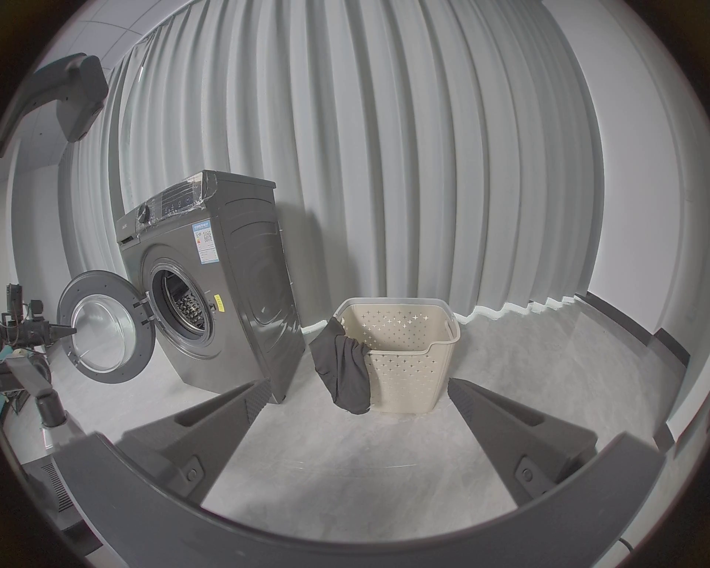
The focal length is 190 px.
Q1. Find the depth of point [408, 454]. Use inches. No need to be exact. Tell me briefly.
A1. Roughly 18 in.

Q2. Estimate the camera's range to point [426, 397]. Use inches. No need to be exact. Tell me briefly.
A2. Around 22 in.

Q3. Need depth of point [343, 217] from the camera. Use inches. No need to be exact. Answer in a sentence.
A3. The depth is 39 in.

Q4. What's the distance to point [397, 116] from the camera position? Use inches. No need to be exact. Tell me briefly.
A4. 28 in.

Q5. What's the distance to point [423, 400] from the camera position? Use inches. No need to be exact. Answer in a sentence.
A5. I'd say 22 in.

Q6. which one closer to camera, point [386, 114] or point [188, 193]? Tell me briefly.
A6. Point [188, 193].

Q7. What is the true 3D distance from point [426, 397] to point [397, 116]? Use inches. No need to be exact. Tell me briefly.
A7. 46 in or so.

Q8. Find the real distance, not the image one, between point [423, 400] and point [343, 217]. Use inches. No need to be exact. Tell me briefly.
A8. Straight line: 36 in.

